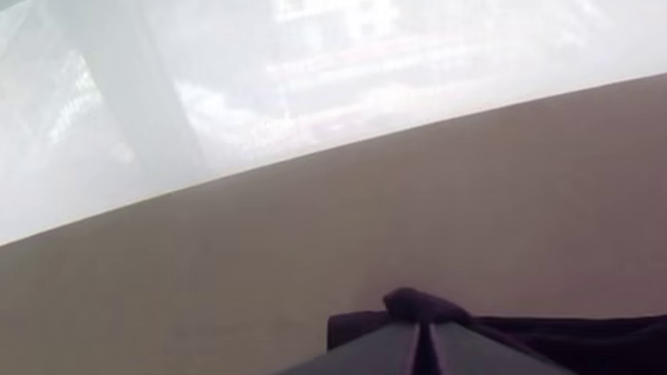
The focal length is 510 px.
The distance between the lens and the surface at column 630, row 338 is 10 inches.
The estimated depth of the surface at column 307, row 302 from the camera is 13 inches.
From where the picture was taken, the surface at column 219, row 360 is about 13 inches away.
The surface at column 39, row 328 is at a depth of 14 inches.
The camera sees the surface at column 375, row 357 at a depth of 3 inches.
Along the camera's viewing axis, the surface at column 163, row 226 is 16 inches out.
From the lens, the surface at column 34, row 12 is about 19 inches away.
